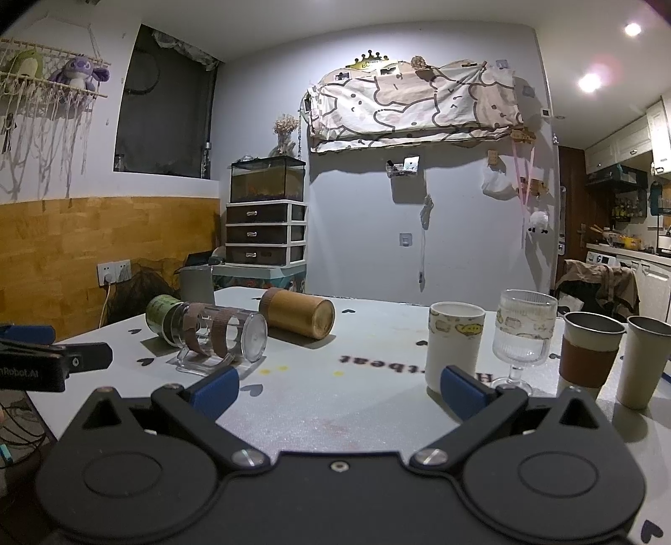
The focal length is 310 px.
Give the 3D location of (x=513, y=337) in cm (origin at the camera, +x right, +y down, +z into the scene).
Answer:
(18.4, 5.0, 30.0)

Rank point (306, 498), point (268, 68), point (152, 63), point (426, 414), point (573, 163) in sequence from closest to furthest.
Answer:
1. point (306, 498)
2. point (426, 414)
3. point (152, 63)
4. point (268, 68)
5. point (573, 163)

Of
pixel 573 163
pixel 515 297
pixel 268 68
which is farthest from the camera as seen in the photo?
pixel 573 163

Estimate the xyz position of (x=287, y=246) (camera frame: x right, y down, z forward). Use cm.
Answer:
(-23.3, -18.6, 129.0)

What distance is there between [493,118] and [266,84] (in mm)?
1163

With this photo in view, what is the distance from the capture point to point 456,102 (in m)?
1.08

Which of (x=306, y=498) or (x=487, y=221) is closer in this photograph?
(x=306, y=498)

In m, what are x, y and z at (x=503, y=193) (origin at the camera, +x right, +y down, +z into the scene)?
(0.659, -0.402, 1.123)

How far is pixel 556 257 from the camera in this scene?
3.608ft

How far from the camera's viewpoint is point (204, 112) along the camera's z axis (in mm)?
1474

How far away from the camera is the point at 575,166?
2.51m

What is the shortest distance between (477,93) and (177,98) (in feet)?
4.86

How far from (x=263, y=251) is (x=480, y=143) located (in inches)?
40.91

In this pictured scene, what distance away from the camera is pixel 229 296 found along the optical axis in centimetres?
80.5

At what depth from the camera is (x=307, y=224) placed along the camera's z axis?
1450mm

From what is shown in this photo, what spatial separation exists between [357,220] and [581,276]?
3.357 feet

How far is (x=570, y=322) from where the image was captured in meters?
0.27

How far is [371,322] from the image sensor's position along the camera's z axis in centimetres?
61.5

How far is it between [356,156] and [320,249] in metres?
0.47

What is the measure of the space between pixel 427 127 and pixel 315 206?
62.4 cm

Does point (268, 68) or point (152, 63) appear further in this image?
point (268, 68)

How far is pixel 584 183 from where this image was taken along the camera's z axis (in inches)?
98.40
